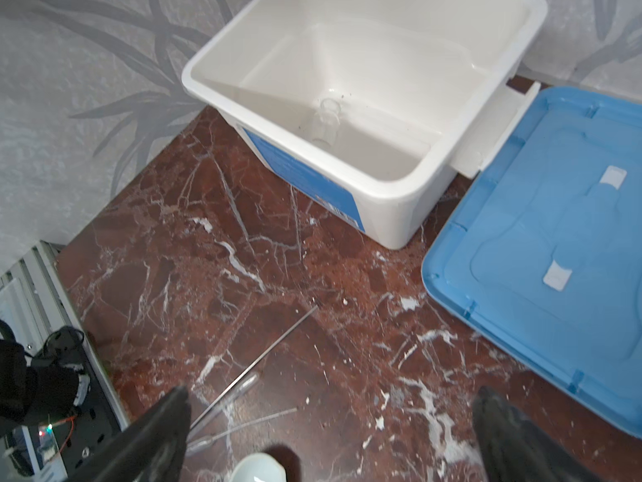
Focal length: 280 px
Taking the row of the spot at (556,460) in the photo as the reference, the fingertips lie above it.
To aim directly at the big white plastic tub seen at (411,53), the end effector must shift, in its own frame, up.
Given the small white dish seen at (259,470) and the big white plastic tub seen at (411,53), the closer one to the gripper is the small white dish.
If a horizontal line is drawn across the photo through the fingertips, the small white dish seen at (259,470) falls below it.
